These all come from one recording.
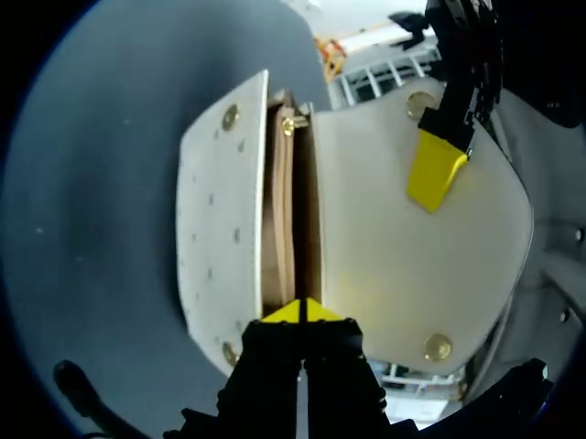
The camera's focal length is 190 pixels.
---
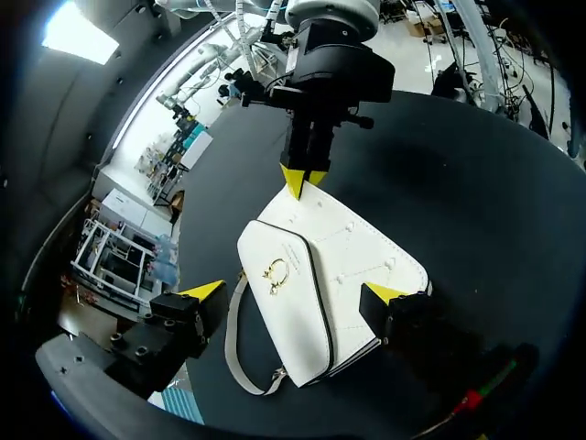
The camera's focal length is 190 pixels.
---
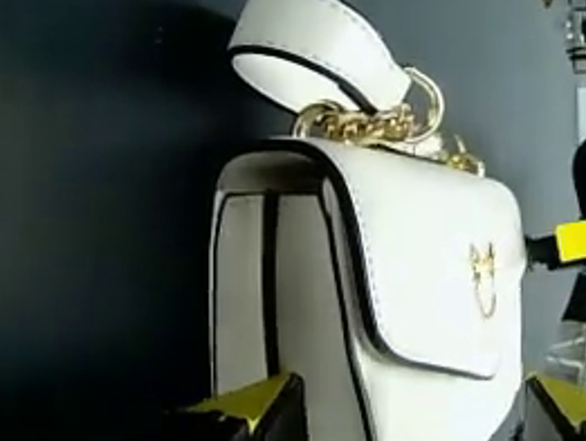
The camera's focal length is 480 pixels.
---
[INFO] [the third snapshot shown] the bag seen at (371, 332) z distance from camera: 106mm
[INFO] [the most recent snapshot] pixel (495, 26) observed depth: 415mm
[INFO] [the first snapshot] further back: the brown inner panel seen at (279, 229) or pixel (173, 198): pixel (173, 198)
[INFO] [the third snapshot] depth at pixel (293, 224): 117mm
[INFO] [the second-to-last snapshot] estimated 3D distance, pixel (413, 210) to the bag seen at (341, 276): 108mm
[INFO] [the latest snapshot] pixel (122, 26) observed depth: 116mm
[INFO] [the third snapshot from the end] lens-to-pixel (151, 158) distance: 136mm
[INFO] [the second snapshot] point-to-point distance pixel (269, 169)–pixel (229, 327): 321mm
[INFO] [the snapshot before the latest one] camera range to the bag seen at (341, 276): 139mm
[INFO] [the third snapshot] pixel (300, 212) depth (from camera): 115mm
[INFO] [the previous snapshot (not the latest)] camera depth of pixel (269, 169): 414mm
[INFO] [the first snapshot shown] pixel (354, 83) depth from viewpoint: 2889mm
